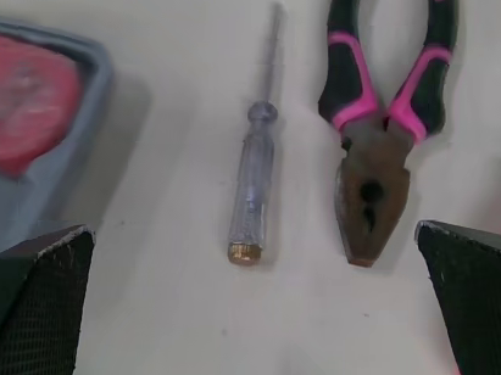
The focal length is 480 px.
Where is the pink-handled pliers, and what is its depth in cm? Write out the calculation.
Location: (379, 136)
Edges: (320, 101), (443, 115)
Apparent size = √((443 - 320)² + (115 - 101)²) = 124 px
Actual size ≈ 4.7 cm
Distance = focal length · actual size / apparent size = 480 · 4.7 / 124 = 18.2 cm
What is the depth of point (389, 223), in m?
0.171
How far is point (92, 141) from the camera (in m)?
0.195
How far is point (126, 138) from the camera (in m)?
0.197
